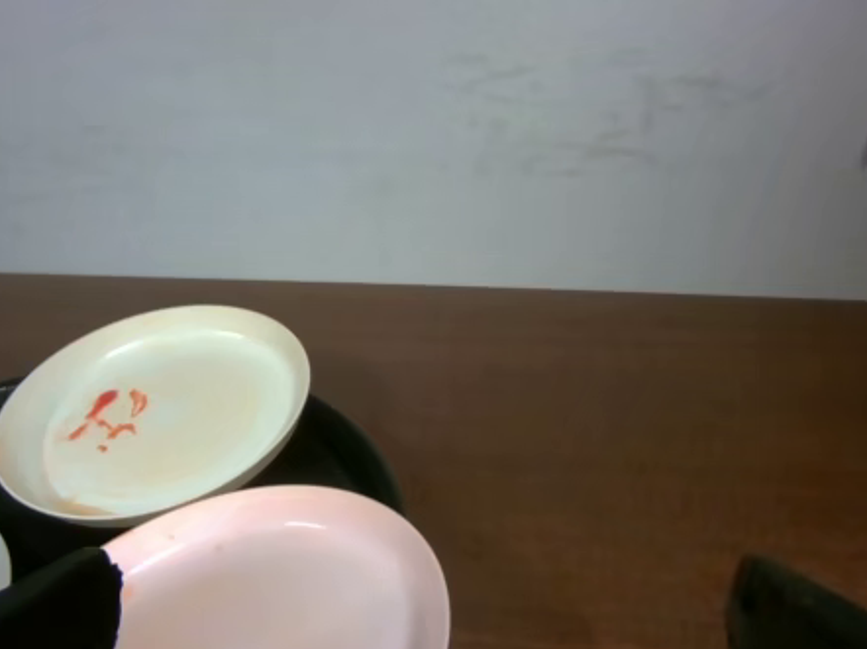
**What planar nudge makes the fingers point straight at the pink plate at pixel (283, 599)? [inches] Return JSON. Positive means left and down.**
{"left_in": 2.5, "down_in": 5.9}

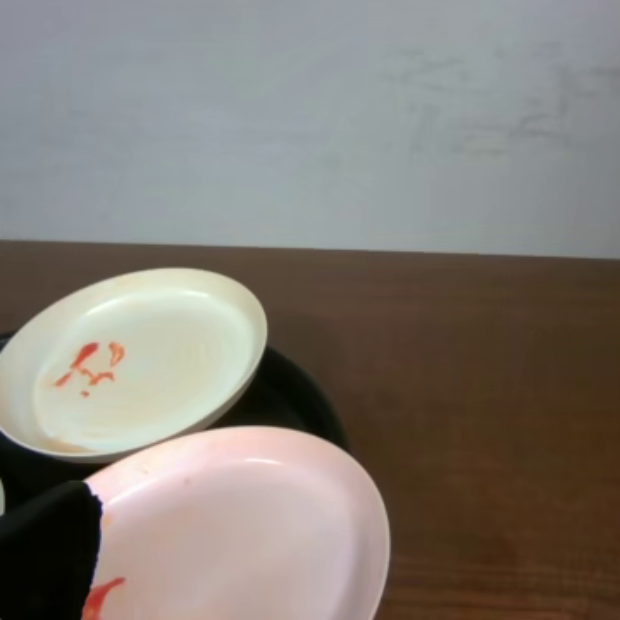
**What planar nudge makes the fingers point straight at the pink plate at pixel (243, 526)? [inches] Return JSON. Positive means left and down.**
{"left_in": 2.5, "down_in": 5.9}

